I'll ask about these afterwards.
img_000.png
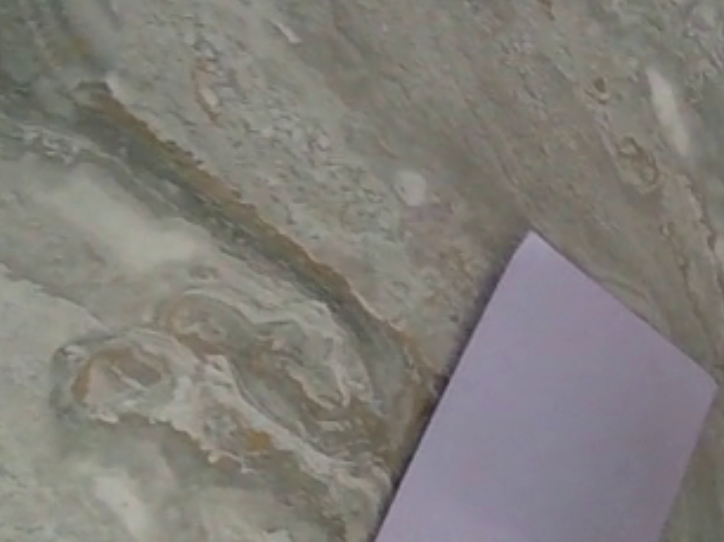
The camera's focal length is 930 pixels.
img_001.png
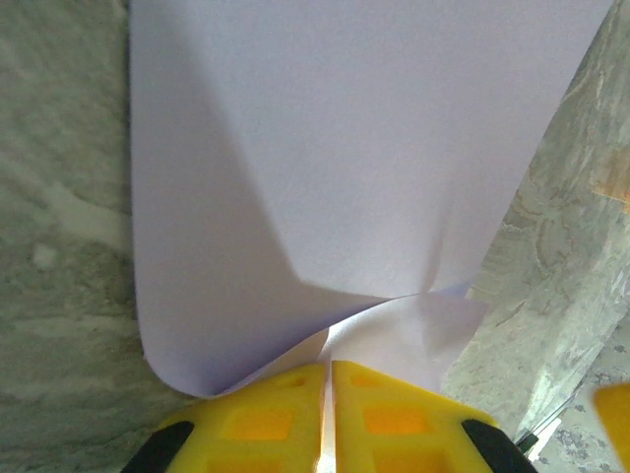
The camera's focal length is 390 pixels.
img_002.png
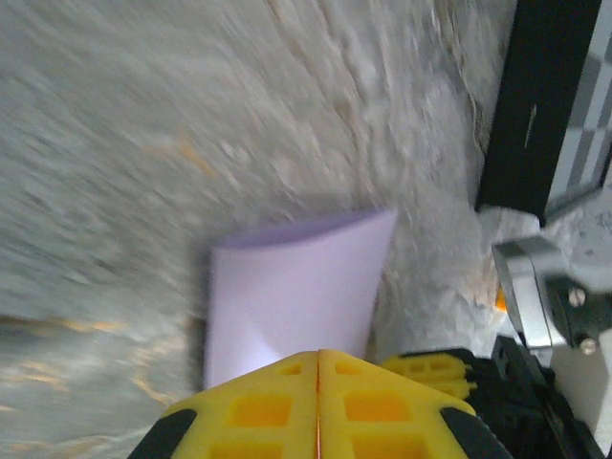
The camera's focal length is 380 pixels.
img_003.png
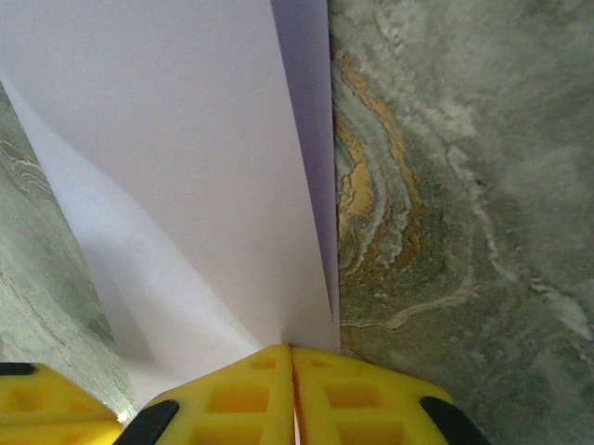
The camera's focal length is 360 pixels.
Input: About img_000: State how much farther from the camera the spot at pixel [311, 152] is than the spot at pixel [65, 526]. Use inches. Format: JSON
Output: {"value_in": 1.6}
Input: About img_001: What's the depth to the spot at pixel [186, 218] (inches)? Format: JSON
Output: {"value_in": 2.1}
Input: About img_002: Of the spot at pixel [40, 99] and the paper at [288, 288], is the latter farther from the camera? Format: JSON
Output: {"value": true}
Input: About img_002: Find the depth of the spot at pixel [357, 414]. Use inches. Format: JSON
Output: {"value_in": 2.7}
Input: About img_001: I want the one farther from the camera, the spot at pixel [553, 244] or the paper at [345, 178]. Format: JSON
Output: {"value": "spot at pixel [553, 244]"}
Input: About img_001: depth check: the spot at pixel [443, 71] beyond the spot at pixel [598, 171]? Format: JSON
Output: {"value": false}
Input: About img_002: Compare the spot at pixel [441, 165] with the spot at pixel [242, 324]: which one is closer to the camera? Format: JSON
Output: {"value": "spot at pixel [242, 324]"}
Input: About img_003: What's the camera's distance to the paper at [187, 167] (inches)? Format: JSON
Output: {"value_in": 3.2}
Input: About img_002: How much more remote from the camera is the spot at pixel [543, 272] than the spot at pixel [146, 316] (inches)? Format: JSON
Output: {"value_in": 1.9}
